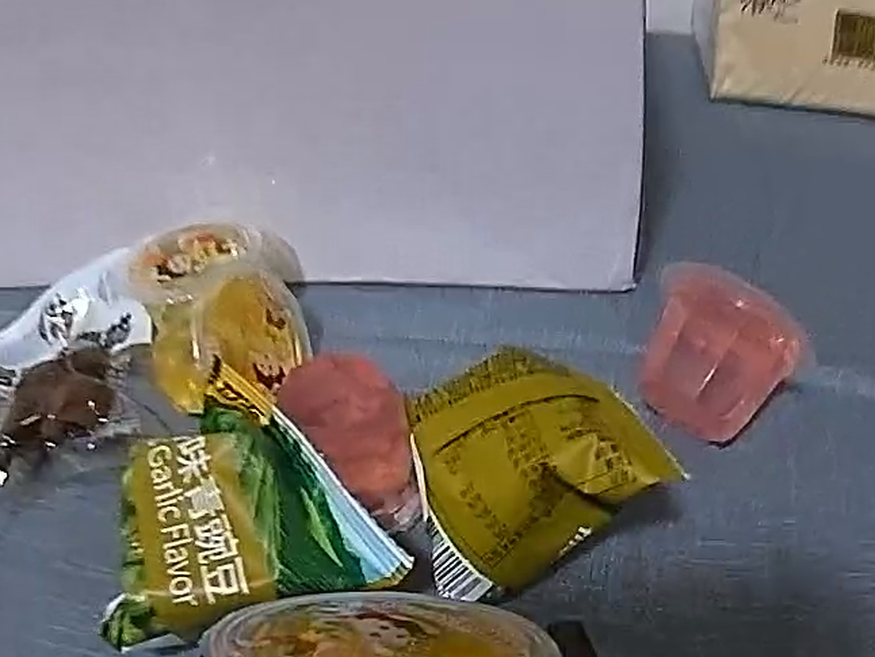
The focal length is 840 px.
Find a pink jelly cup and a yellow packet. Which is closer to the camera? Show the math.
Pink jelly cup: at (725, 348), depth ≈ 19.4 cm
Yellow packet: at (528, 453), depth ≈ 16.5 cm
Depths: 16.5 < 19.4
Closer: yellow packet
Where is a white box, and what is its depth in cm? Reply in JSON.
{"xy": [416, 98], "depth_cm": 21.6}
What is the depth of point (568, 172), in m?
0.226
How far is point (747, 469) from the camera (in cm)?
20.1
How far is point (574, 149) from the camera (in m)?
0.219
